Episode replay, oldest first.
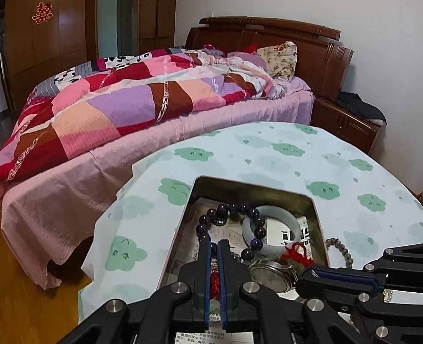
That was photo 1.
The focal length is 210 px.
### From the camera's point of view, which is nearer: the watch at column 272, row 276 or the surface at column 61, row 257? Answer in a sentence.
The watch at column 272, row 276 is closer.

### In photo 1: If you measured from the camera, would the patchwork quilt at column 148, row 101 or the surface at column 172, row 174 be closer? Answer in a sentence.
The closer one is the surface at column 172, row 174.

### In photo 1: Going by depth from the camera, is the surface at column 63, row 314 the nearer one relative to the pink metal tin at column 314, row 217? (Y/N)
N

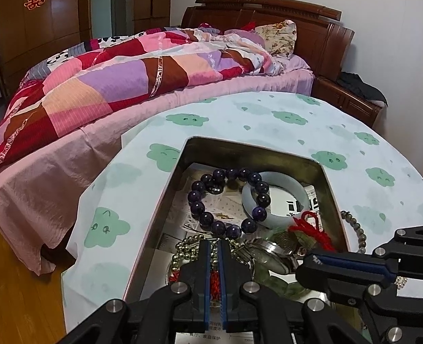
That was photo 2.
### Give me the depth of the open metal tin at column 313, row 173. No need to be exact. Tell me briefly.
Roughly 21 cm.

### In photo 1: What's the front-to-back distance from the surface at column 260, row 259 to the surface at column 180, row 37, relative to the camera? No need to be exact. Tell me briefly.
Just about 260 cm.

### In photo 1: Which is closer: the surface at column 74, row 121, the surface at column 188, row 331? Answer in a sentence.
That's the surface at column 188, row 331.

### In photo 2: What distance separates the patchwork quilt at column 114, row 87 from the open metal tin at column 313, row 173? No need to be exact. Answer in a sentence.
That's roughly 68 cm.

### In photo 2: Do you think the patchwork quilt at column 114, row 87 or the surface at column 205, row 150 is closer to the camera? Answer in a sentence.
I'd say the surface at column 205, row 150.

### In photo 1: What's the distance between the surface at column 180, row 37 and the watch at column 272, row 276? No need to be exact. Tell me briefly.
Just about 350 cm.

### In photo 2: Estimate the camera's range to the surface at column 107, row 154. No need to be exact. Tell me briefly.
Roughly 62 cm from the viewpoint.

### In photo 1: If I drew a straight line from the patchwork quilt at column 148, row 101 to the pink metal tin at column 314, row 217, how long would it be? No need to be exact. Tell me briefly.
roughly 73 cm

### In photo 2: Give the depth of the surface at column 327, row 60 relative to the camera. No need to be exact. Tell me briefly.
123 cm or so.

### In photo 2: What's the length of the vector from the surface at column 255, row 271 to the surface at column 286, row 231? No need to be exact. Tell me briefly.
roughly 5 cm

